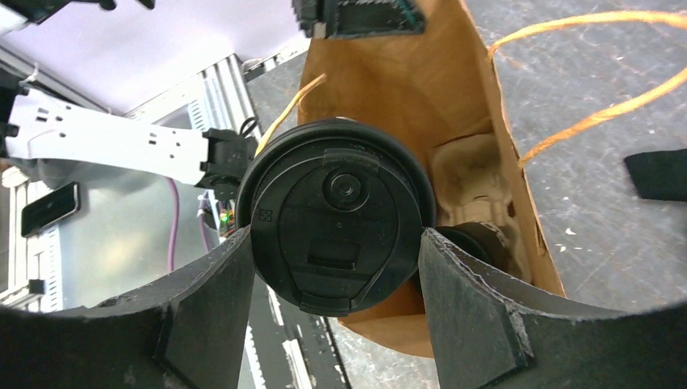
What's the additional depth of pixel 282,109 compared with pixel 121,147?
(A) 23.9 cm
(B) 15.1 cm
(A)
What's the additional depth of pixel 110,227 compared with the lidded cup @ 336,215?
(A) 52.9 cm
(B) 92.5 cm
(A)
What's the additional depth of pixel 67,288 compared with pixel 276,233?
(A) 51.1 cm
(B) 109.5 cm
(A)
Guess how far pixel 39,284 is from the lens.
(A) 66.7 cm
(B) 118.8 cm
(A)
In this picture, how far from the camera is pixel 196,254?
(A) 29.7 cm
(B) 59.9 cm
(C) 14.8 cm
(B)
